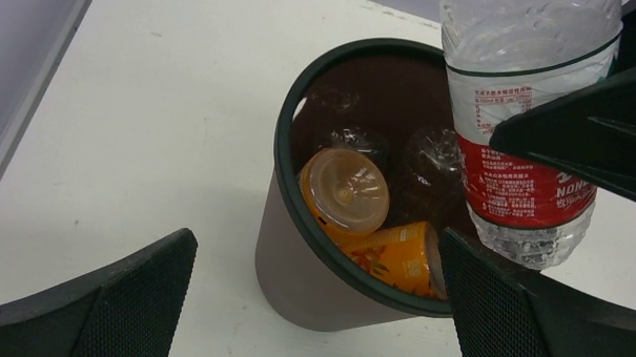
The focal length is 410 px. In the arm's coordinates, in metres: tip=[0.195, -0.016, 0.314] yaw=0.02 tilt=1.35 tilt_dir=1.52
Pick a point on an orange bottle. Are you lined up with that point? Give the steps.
Orange bottle: pixel (345, 190)
Spot straight below the gripper: (237, 352)
Offset right in the image ≈ 0.039 m
Offset up in the image ≈ 0.074 m
Image right, in the arm's axes = (cos(yaw), sin(yaw)) = (cos(0.02), sin(0.02)) = (1.000, 0.020)
Image up, in the arm's axes = (-sin(yaw), cos(yaw)) = (-0.020, 1.000)
Move = offset right * image right + offset up * image up = 0.039 * (1.000, 0.020) + 0.074 * (-0.020, 1.000) = (0.038, 0.075) m
Target = tip + move = (0.195, -0.016) + (0.038, 0.075) = (0.233, 0.059) m
Distance to move = sqrt(0.038^2 + 0.075^2) = 0.084 m
Lined up (within 0.02 m)? 0.084 >= 0.02, so no
